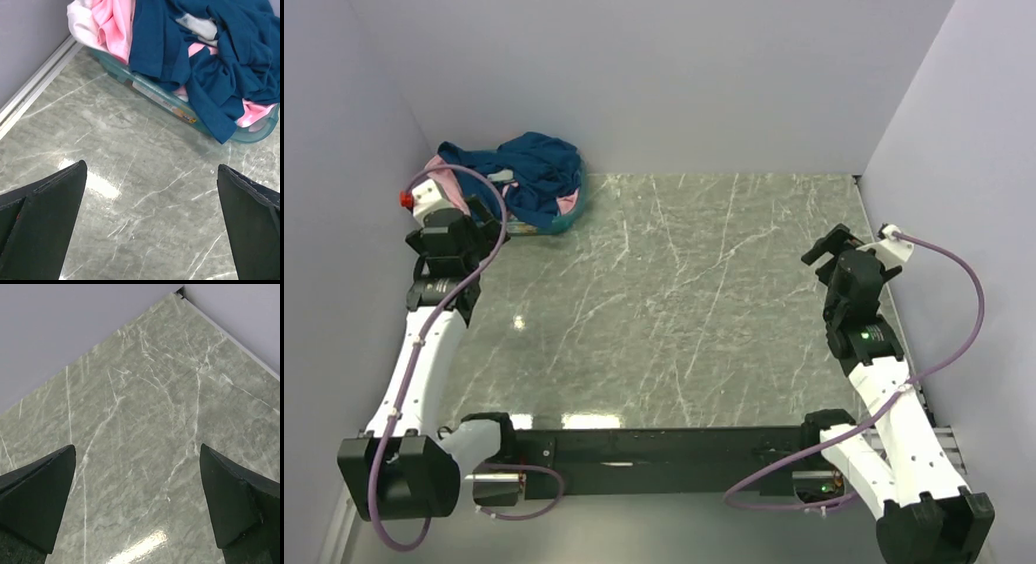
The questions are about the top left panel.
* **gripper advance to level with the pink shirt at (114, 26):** 9.3 in
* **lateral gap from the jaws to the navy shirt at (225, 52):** Right: 3.9 in
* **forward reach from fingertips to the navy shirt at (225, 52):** 9.2 in
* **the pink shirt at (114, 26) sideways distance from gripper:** Left: 2.3 in
